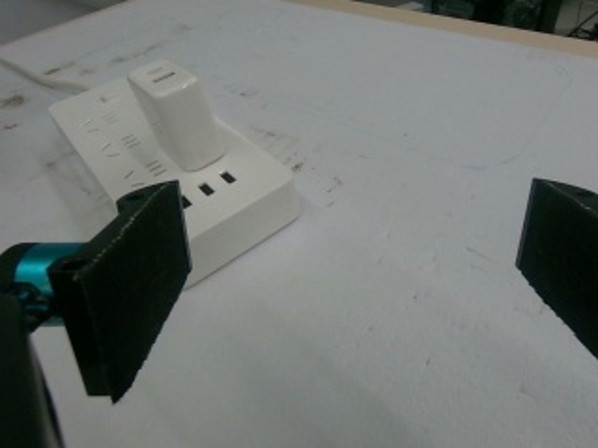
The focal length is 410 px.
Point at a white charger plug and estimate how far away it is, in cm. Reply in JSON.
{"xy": [169, 92], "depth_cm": 20.4}
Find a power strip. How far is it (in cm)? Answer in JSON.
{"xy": [240, 193], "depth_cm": 21.8}
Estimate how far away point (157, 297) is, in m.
0.09
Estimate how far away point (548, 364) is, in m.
0.17
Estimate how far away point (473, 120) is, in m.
0.30
